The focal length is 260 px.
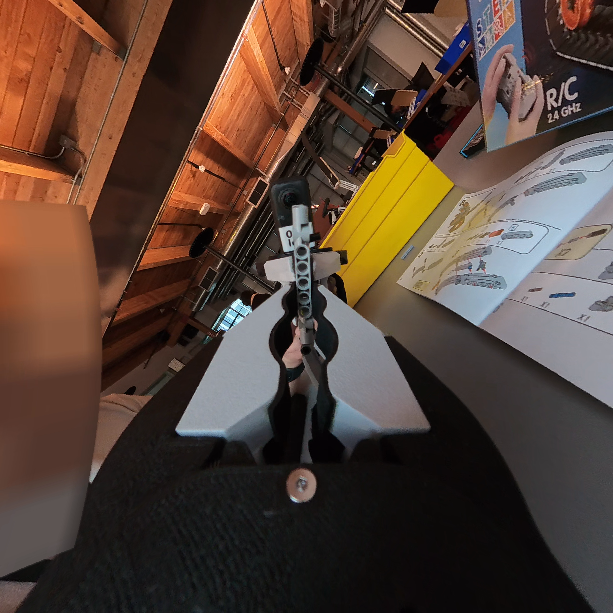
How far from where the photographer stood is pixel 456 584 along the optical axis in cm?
3.9

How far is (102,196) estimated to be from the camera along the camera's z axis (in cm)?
272.5

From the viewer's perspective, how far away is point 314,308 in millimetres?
130

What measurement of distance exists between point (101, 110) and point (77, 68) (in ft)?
1.041

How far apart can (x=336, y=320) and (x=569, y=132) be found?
247 millimetres

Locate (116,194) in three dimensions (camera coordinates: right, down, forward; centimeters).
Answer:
(-200.7, -118.0, 272.0)

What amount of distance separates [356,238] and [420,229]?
9.4 cm

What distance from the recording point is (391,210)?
372mm

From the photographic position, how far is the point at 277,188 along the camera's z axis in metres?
0.277

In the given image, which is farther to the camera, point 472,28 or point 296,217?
point 472,28

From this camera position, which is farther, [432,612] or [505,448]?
[505,448]

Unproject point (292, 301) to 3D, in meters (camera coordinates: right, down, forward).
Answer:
(-0.007, -0.002, 0.127)

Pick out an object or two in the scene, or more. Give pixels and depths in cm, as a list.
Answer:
- booklet [530,265]: 14.8 cm
- yellow bin [391,215]: 37.5 cm
- small light connector [301,219]: 12.6 cm
- dark strip [313,365]: 15.1 cm
- beam [302,282]: 13.5 cm

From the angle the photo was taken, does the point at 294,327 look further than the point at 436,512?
Yes

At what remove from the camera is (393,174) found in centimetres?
35.2

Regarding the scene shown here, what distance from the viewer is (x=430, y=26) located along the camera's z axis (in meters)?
4.969

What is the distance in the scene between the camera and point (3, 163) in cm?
201.8

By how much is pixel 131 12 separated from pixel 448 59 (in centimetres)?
273.7
